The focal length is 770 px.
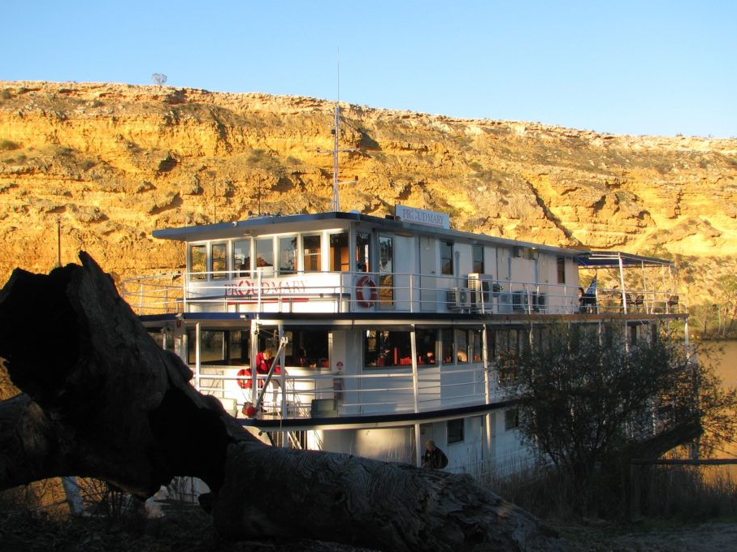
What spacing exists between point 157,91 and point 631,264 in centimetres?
4387

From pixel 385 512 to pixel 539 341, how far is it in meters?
9.25

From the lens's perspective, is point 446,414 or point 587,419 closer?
point 587,419

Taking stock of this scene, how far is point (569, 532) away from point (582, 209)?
58146 mm

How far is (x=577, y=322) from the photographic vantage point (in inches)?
621

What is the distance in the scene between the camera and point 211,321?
50.1ft

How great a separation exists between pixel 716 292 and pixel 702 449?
47.5m

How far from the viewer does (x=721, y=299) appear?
5999 cm

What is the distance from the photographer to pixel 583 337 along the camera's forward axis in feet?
44.7

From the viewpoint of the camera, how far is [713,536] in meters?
9.17

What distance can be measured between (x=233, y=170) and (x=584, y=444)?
43.3m

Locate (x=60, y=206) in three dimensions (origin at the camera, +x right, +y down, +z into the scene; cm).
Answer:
(-1873, -423, 4657)

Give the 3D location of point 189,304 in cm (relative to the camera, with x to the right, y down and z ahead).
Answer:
(-396, 62, 1697)

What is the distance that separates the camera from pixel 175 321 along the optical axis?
49.9 ft

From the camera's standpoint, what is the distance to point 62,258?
43776 mm

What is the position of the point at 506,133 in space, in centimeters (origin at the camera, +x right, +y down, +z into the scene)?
(1329, -1371, 7401)

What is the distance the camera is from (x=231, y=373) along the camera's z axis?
16371 mm

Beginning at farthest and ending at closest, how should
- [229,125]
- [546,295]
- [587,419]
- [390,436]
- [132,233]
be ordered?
[229,125], [132,233], [546,295], [390,436], [587,419]

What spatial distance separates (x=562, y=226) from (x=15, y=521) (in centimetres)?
5985

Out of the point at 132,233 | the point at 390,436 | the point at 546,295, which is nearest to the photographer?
the point at 390,436

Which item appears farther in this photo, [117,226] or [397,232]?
[117,226]

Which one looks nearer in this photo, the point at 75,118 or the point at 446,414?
the point at 446,414

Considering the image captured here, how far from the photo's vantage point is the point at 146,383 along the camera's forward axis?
5565 millimetres
